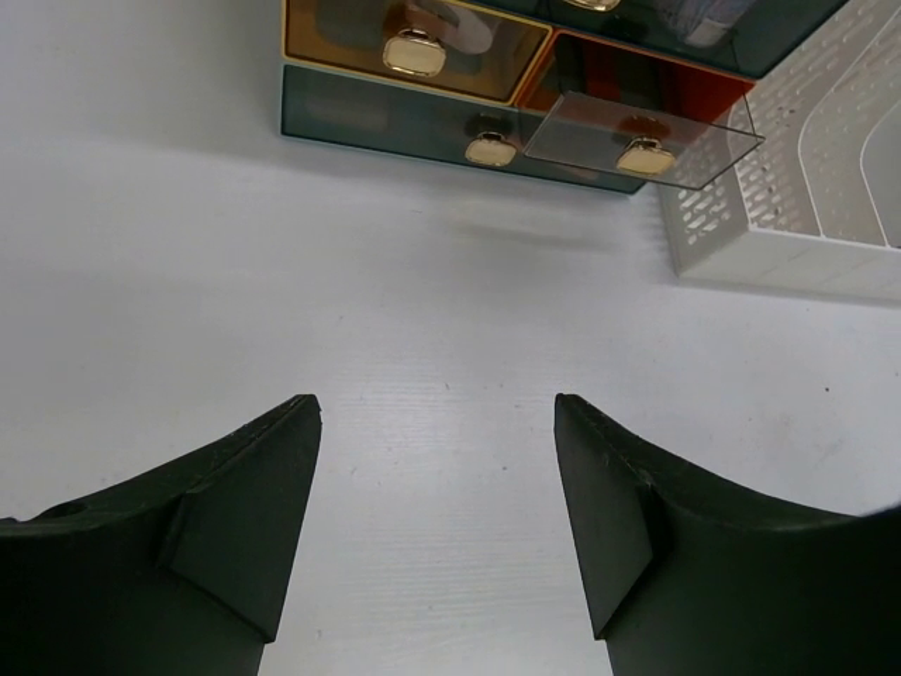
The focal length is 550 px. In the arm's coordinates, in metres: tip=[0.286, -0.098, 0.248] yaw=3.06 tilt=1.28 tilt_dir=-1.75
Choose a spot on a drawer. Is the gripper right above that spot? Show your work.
Drawer: at (455, 48)
Where the gripper would land: (334, 500)
Offset right in the picture: about 0.043 m
Offset up in the picture: about 0.270 m
Picture right, in the arm's axes = (cos(yaw), sin(yaw)) = (cos(3.06), sin(3.06)) = (-0.997, 0.082)
Picture up, in the arm's axes = (-sin(yaw), cos(yaw)) = (-0.082, -0.997)
Move = offset right * picture right + offset up * picture up = 0.043 * (-0.997, 0.082) + 0.270 * (-0.082, -0.997) = (-0.065, -0.266) m
Goal = tip + move = (0.286, -0.098) + (-0.065, -0.266) = (0.221, -0.364) m
Distance to move = sqrt((-0.065)^2 + (-0.266)^2) = 0.274 m
Lined up (within 0.02 m)? 0.274 >= 0.02, so no
